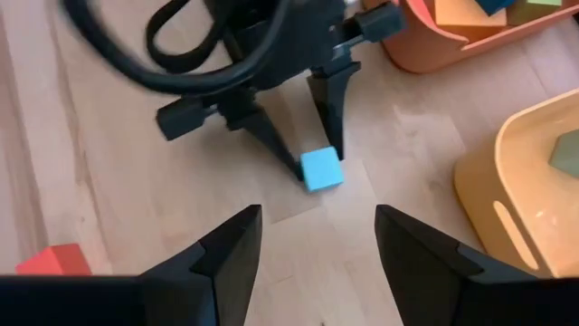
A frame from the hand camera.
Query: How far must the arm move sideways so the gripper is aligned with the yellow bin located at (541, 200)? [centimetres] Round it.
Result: Right 21 cm
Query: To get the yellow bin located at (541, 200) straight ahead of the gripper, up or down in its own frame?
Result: Down
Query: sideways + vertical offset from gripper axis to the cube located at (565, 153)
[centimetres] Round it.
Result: Right 22 cm, down 2 cm
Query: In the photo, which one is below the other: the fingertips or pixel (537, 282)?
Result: Pixel (537, 282)
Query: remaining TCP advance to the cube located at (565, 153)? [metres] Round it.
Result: 0.14 m
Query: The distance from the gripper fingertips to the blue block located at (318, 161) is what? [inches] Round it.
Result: 5 in
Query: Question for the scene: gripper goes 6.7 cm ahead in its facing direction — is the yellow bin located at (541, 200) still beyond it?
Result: Yes
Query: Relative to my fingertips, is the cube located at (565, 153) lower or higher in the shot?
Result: Higher
